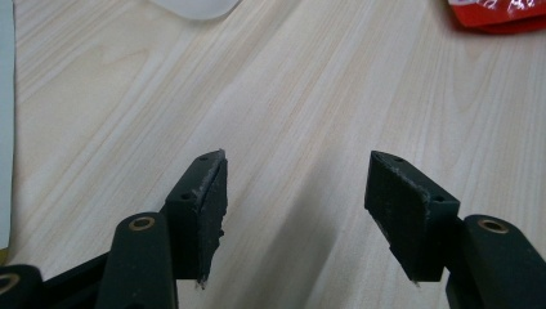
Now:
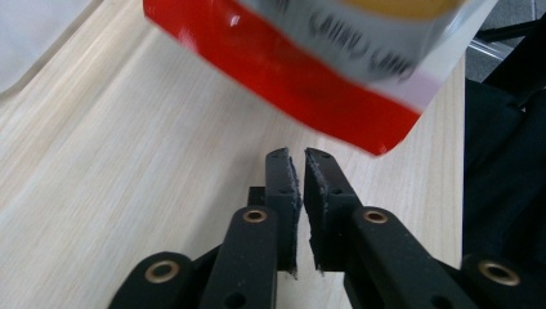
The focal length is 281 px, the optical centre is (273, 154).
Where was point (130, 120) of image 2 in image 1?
[302, 47]
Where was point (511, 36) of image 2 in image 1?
out of view
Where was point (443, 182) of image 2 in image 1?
out of view
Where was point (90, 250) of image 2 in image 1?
[281, 129]
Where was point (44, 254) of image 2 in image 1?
[250, 126]
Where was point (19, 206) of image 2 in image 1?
[231, 93]
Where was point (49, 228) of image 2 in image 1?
[252, 110]
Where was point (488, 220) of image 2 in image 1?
out of view
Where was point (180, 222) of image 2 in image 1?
[344, 121]
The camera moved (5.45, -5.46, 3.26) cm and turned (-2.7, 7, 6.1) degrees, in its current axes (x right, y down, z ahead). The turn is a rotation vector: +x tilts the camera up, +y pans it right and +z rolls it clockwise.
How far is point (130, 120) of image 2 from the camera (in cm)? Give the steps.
Same point in image 1: (302, 47)
Lens distortion: small
Corrected for the turn = (302, 47) rotated by (2.7, -7, -6.1) degrees = (255, 31)
Shift in x = 255 - 130 = 125 px
Pixels from centre = 255 - 273 = -18 px
Depth = (focal length * move right - pixels from centre * move ahead) / shift = (281 * 5.45 - (-18) * 3.26) / 125 = (1531.45 - (-58.68)) / 125 = 1590.13 / 125 = 12.7 cm
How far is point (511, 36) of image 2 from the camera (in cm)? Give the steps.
Same point in image 1: out of view, so can't triangulate
Estimated depth: about 125.5 cm
